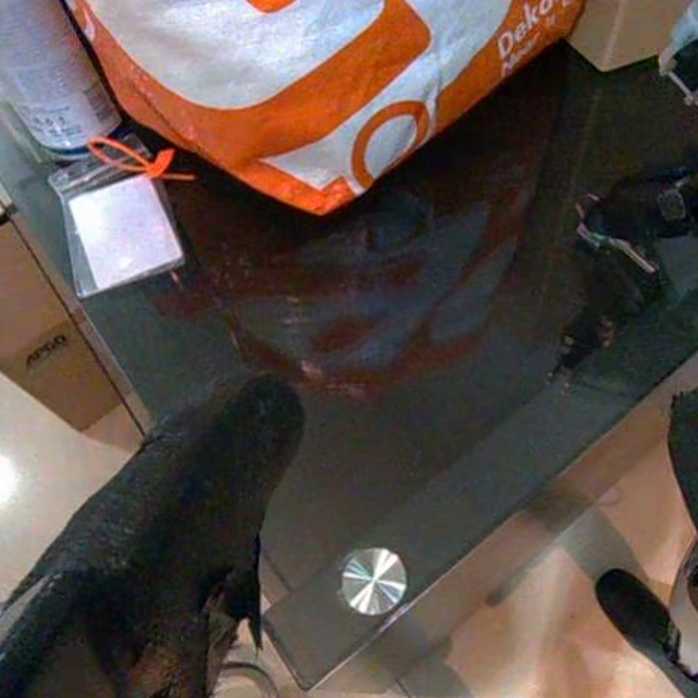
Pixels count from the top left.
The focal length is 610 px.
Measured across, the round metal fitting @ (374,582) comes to 0.029 m.
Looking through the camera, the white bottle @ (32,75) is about 0.334 m away.
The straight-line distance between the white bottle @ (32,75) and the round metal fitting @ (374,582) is 0.333 m.
